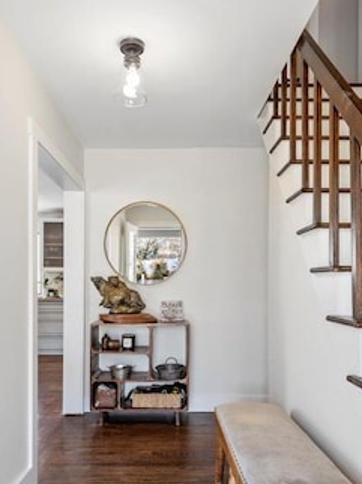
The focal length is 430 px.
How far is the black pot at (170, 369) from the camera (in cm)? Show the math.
Edges: (155, 368), (185, 368)
Physical size ≈ 25.5 cm
Size in the image = 185 - 155 = 30 px
Distance from the camera = focal length * physical size / size in the image = 430 * 25.5 / 30 = 365.5 cm
